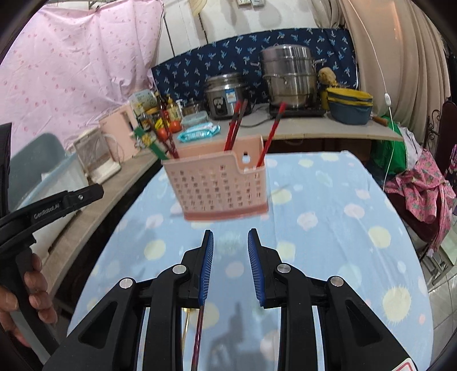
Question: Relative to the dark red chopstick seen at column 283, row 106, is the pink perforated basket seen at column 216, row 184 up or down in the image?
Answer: down

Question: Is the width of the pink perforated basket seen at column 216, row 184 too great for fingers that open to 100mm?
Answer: yes

